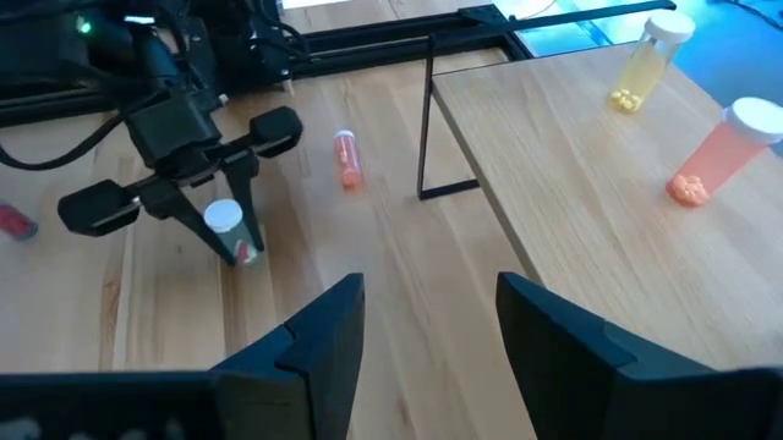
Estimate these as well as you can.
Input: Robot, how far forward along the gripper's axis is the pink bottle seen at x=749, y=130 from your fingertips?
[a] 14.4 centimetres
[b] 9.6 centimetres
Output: b
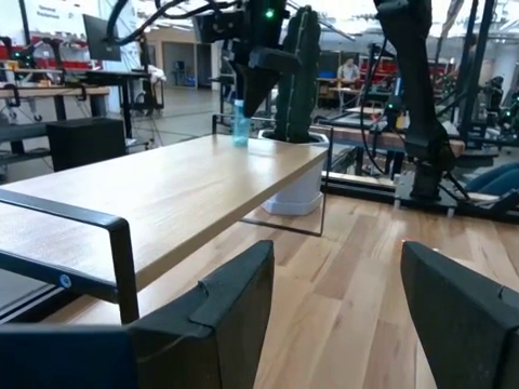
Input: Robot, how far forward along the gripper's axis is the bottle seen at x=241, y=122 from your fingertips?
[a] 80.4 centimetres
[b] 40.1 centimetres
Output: b
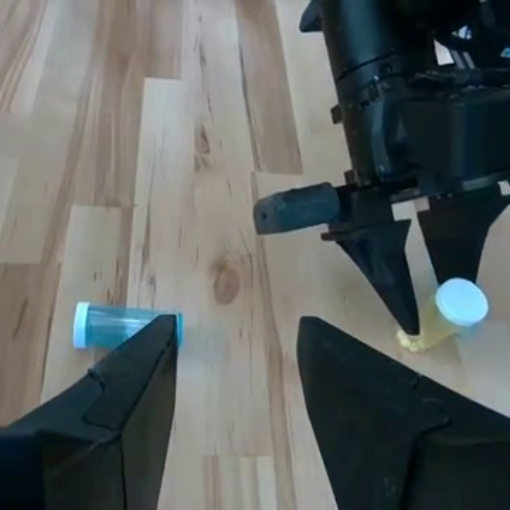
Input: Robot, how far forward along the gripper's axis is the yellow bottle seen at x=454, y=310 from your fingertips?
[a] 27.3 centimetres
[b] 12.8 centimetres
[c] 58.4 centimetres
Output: b
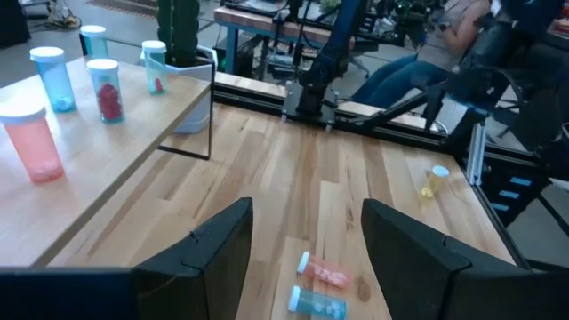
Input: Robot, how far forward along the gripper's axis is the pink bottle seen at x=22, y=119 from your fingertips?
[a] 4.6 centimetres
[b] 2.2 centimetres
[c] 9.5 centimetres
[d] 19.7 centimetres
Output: c
